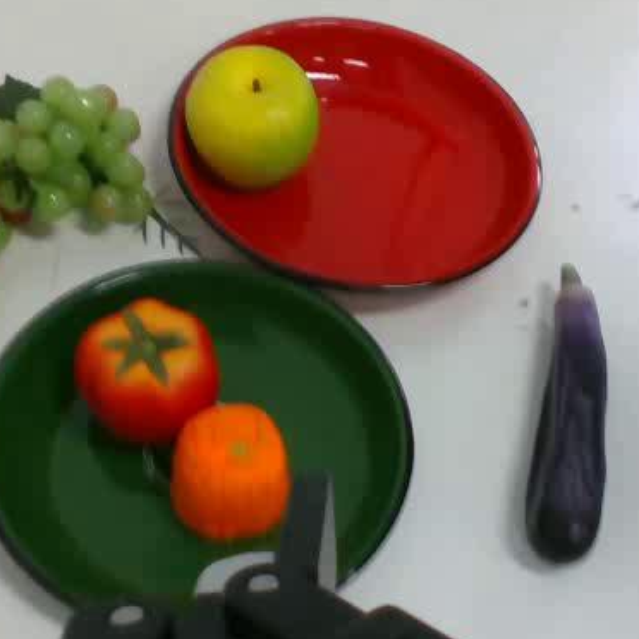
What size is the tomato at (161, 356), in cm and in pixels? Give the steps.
Actual size: about 7.1 cm
Endpoints: (94, 415), (200, 322)
Apparent size = sqrt((200 - 94)^2 + (415 - 322)^2) = 141 px
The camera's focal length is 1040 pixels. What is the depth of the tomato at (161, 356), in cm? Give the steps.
Distance from the camera = focal length * actual size / apparent size = 1040 * 7.1 / 141 = 52.4 cm
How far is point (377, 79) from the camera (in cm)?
74.4
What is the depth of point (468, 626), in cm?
53.3
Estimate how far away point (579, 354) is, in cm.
60.3
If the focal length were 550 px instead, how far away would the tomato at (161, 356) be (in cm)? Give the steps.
Distance from the camera = focal length * actual size / apparent size = 550 * 7.1 / 141 = 27.7 cm
